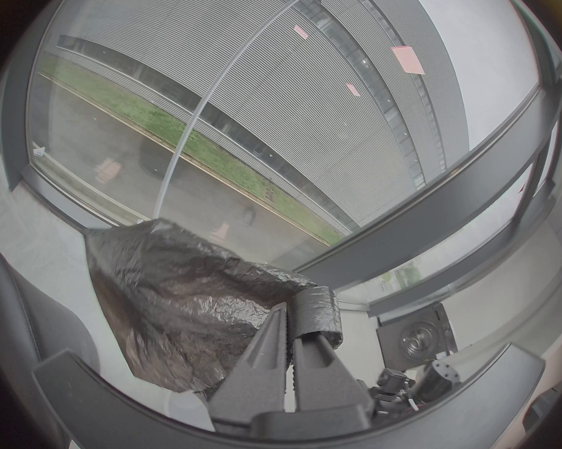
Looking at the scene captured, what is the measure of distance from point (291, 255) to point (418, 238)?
480 mm

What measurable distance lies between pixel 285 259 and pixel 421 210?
0.56 meters

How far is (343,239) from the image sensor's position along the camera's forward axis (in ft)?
1.98

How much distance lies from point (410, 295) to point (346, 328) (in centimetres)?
83.6

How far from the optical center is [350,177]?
1.658 ft

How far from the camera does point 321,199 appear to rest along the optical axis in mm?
539

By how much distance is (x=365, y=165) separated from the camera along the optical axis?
0.50 m

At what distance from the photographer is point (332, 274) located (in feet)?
1.96

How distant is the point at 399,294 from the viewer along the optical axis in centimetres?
142.4

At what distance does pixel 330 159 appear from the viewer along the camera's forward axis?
1.620ft

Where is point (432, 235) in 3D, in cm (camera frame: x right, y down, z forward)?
(45.7, 3.4, 36.9)

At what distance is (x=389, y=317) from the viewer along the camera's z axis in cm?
159.0

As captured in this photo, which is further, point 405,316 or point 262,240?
point 405,316

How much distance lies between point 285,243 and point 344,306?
1.04 m

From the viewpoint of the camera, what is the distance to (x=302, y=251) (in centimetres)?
65.4

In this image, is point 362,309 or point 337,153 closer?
point 337,153

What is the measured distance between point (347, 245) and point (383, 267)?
165 mm

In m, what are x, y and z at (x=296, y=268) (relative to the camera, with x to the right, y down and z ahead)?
(0.073, 0.215, 0.759)

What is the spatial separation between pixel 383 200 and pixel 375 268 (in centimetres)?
23.8

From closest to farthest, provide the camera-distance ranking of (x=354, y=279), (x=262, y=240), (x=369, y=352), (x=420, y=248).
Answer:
1. (x=420, y=248)
2. (x=354, y=279)
3. (x=262, y=240)
4. (x=369, y=352)

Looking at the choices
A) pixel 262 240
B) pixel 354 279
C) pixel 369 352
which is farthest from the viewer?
pixel 369 352

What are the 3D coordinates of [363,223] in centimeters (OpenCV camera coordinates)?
(30.5, -0.2, 55.1)

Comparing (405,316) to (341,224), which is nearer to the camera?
(341,224)
